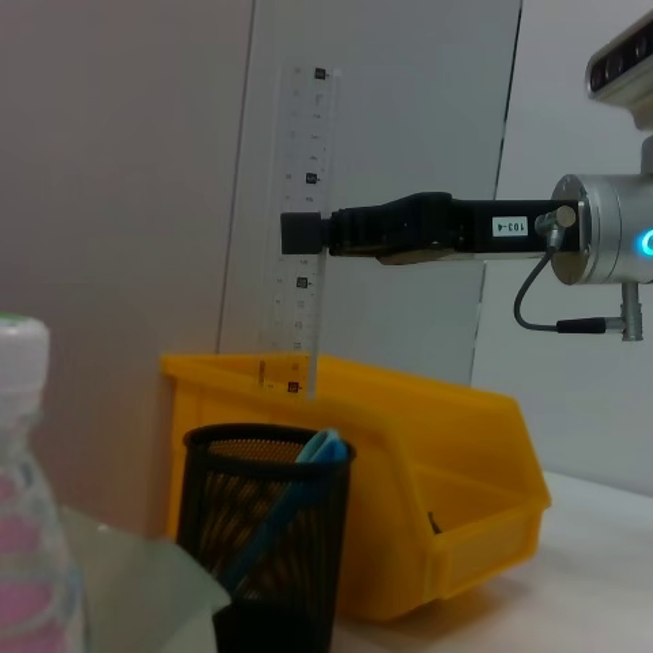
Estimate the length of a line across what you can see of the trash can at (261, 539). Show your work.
Real size: about 7.7 cm
Edge pixels: (179, 533), (342, 546)
Apparent size = sqrt((342 - 179)^2 + (546 - 533)^2) = 164 px
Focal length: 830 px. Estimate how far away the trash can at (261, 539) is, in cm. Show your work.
Distance from the camera = focal length * real size / apparent size = 830 * 7.7 / 164 = 39.0 cm
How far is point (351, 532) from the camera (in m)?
0.453
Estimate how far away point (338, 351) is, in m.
0.696
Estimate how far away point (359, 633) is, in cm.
45.1
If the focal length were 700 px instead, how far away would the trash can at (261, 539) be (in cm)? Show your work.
Distance from the camera = focal length * real size / apparent size = 700 * 7.7 / 164 = 32.9 cm
